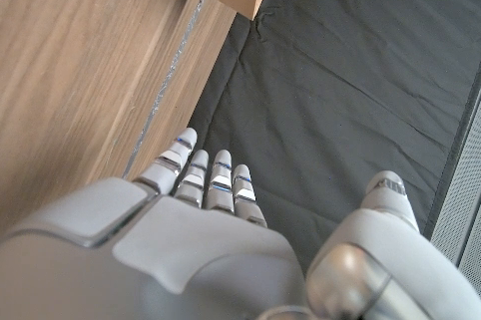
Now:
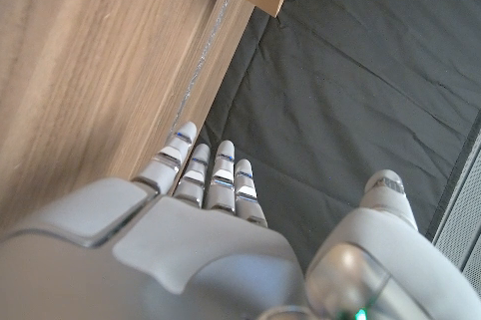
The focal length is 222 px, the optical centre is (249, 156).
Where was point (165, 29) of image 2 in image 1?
[111, 25]
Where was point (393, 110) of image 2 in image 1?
[377, 123]
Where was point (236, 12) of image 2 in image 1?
[212, 19]
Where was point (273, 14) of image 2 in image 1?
[249, 17]
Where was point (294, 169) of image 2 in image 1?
[280, 188]
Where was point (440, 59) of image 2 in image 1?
[419, 73]
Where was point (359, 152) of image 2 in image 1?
[346, 167]
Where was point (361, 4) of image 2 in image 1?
[341, 20]
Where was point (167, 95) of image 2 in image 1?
[124, 108]
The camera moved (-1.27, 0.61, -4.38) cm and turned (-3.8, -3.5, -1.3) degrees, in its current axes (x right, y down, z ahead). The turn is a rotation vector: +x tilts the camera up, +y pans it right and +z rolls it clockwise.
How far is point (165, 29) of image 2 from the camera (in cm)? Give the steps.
In image 1: (111, 25)
Lens distortion: small, but non-square pixels can throw off triangulation
Depth by eye ≈ 21.6 cm
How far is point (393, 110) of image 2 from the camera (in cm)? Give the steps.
In image 1: (377, 123)
Lens distortion: small
Corrected for the turn = (377, 123) rotated by (3.8, 3.5, 1.3) degrees = (398, 109)
Shift in x = 398 − 393 = 5 px, too small to triangulate
Depth by eye ≈ 70.0 cm
